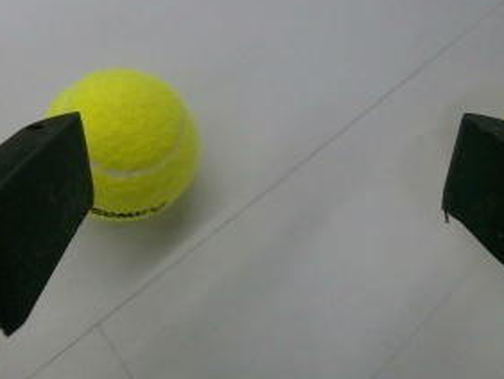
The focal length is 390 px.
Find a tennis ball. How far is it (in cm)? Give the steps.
Position in the image: (142, 137)
Opposite edges: (101, 71), (161, 209)
Size in pixels = √((161 − 101)² + (209 − 71)²) = 150 px
True size ≈ 6.1 cm
Distance from the camera = focal length × true size ÷ size in pixels = 390 × 6.1 ÷ 150 = 15.9 cm
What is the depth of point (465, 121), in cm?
8.5
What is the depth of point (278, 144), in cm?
21.1
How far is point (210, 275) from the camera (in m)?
0.178
